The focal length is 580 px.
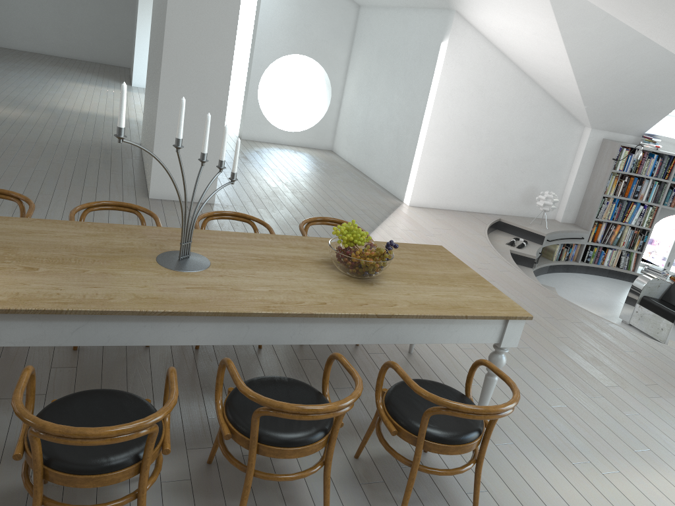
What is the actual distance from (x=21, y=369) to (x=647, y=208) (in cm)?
864

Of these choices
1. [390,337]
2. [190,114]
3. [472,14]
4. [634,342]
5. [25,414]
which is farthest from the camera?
[472,14]

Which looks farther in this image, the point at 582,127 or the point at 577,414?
the point at 582,127

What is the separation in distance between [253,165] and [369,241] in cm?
575

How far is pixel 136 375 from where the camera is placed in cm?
329

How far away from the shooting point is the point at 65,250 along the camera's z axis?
278cm

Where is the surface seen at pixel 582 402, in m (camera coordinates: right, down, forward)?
(1.66, 1.13, 3.96)

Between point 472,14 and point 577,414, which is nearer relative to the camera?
point 577,414

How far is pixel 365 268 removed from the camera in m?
3.00

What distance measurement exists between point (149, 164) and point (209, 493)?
474 cm

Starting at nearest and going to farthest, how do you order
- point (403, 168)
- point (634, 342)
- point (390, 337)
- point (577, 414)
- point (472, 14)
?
point (390, 337), point (577, 414), point (634, 342), point (472, 14), point (403, 168)

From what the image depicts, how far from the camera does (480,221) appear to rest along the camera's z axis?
817cm

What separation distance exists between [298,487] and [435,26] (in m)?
6.64

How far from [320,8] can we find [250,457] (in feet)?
30.1

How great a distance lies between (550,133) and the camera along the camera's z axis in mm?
8541

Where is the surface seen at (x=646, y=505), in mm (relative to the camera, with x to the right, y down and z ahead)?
(1628, 1421, 3080)

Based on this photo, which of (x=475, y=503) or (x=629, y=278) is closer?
(x=475, y=503)

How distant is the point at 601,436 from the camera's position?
11.9ft

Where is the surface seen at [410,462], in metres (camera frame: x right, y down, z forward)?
(0.32, 0.99, 2.55)

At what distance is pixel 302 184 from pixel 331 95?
319 cm

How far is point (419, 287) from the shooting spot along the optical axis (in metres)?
3.20

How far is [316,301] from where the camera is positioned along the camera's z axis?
2776mm

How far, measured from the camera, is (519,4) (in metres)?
6.01
